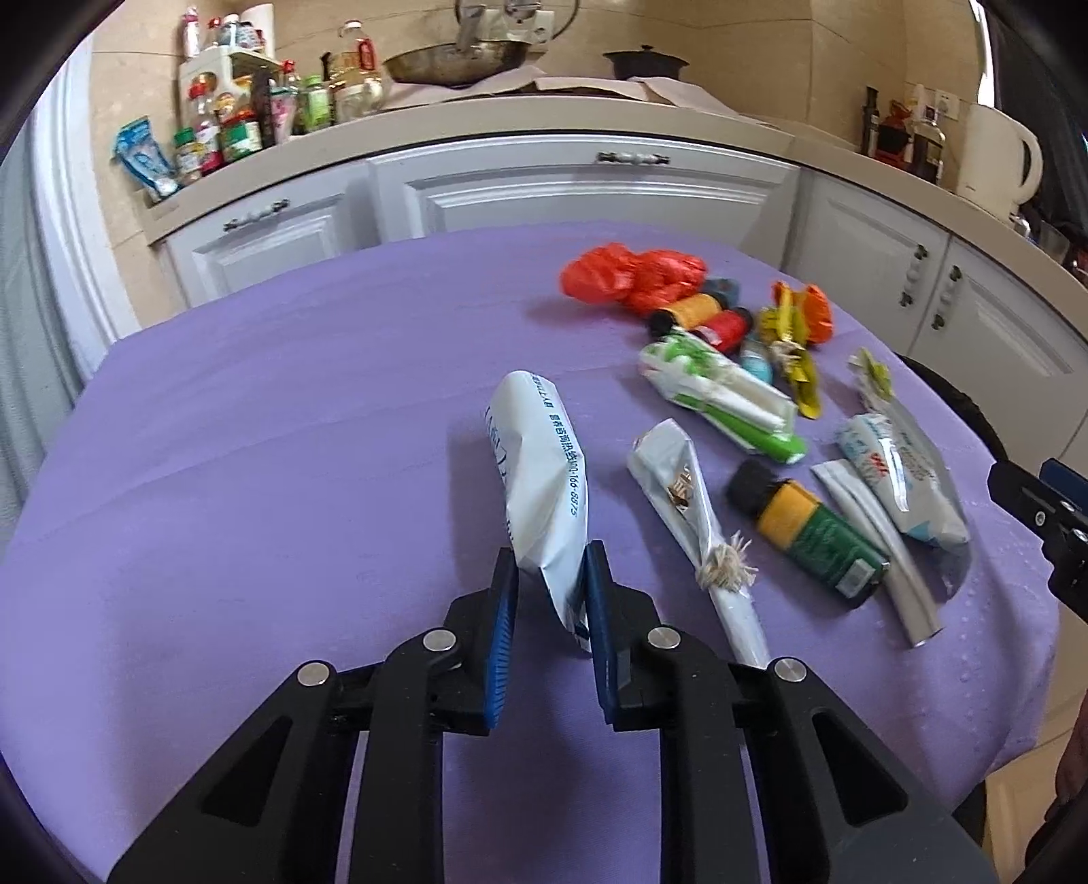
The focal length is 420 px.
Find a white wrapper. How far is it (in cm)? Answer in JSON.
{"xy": [538, 455], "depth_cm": 13.1}
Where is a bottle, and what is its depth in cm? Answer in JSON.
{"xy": [825, 545], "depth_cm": 11.7}
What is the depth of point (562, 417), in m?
0.143
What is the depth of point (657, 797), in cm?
8.2
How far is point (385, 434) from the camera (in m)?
0.184
